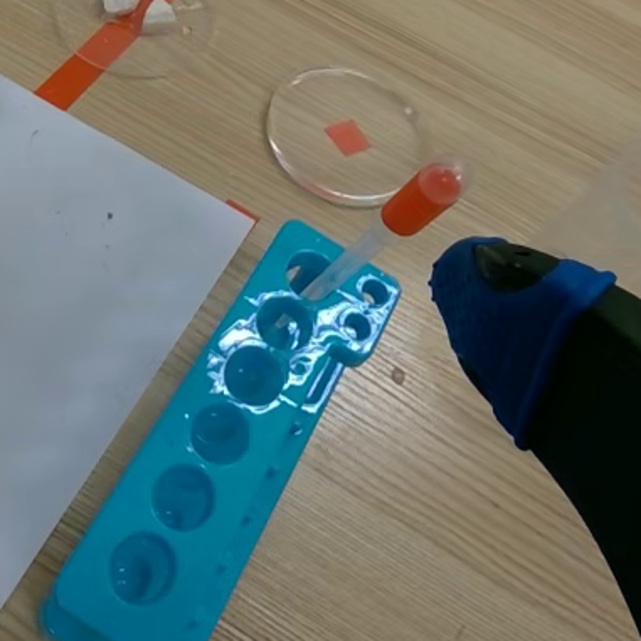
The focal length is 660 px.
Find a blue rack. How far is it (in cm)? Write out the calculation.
Pixel: (239, 431)
Endpoints: (158, 420), (279, 493)
Apparent span = sqrt((279 - 158)^2 + (493 - 420)^2) = 141 px
Real span: about 5.6 cm
Distance = focal length * real span / apparent span = 660 * 5.6 / 141 = 26.2 cm
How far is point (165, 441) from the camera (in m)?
0.26
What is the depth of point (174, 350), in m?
0.29
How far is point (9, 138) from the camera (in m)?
0.33
